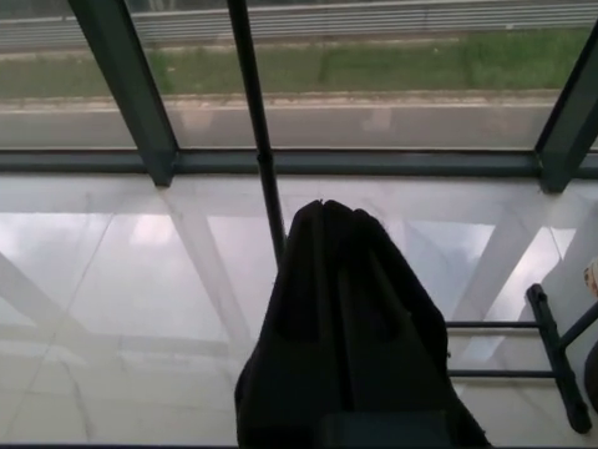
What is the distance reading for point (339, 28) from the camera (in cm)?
110.1

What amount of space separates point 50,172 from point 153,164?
458 mm

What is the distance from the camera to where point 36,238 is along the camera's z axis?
126.3cm

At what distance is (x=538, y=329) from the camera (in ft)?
3.50

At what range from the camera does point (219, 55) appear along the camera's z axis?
1.16 metres

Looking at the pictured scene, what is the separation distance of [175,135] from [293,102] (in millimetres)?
414

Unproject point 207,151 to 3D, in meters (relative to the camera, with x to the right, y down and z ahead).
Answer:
(-0.314, -0.252, 1.401)

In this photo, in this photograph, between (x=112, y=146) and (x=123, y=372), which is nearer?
(x=123, y=372)

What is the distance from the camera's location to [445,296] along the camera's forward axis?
3.724 feet

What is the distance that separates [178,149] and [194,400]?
2.700 feet

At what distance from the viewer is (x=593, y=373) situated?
0.96 m

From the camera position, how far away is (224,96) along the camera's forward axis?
1256 mm

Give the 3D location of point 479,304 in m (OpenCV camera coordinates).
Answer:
(0.487, 0.217, 1.115)

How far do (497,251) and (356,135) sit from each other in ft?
1.85

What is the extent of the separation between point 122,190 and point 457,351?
1146 millimetres

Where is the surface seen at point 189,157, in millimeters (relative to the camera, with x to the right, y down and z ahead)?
(-370, -228, 1382)

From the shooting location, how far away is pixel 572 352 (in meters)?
1.04

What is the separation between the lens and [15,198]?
1.37 metres

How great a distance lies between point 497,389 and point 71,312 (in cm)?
112.8
